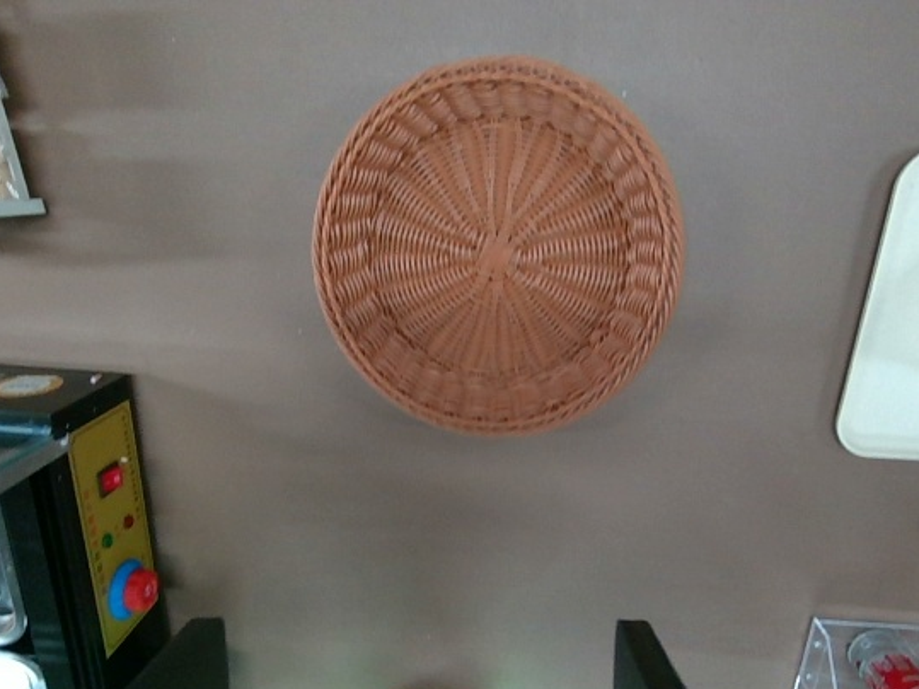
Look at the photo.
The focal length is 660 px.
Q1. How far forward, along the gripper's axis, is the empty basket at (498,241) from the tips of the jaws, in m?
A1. 0.425 metres

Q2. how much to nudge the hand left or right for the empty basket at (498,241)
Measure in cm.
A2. 3.5 centimetres to the right

